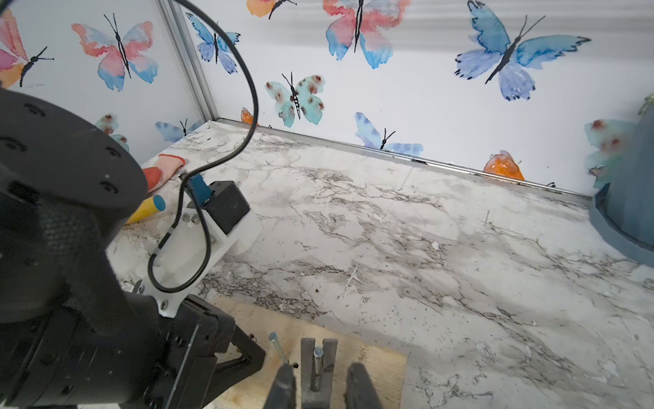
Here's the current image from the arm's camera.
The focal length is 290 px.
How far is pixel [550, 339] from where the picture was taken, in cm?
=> 27.5
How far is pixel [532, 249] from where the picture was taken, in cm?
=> 35.0
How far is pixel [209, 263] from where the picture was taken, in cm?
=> 18.0
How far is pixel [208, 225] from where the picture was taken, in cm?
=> 17.5
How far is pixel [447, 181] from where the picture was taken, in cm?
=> 45.1
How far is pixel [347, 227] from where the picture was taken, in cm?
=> 40.2
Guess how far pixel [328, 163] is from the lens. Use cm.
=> 51.9
